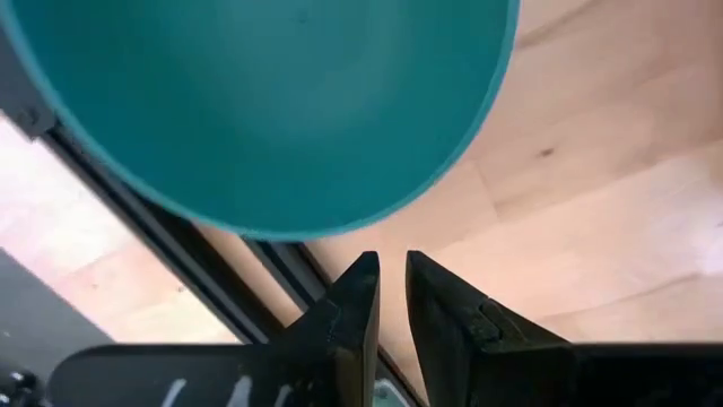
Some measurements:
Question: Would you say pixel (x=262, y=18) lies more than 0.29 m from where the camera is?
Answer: no

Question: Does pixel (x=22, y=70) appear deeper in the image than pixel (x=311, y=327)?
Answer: yes

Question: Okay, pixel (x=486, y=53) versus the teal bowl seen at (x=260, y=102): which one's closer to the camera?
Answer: pixel (x=486, y=53)

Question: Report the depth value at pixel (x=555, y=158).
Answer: 0.190 m

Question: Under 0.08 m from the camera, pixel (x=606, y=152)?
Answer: no

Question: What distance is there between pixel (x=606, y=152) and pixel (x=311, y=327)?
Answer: 0.189 m

